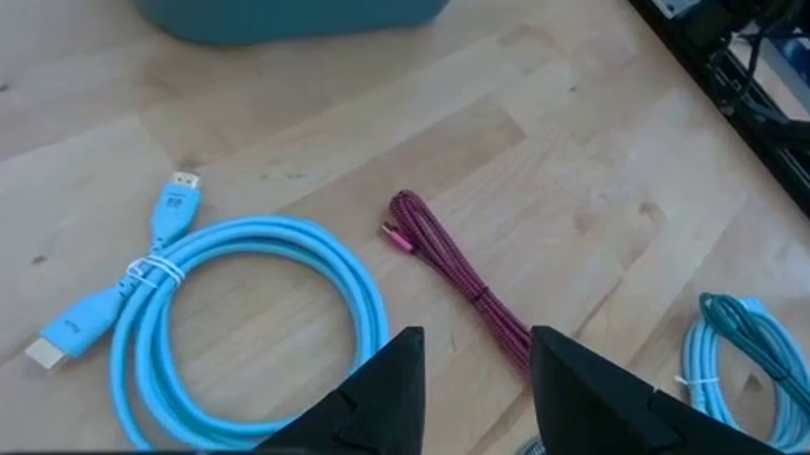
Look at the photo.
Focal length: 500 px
Where does the teal bin at (217,8) sit, left or right, with respect to the gripper? -> left
From this vantage point, how far off is the teal bin at (217,8)? [millimeters] Just the number. -> 293
To center the gripper's aim on the teal bin at (217,8), which vertical direction in the camera picture? -> up
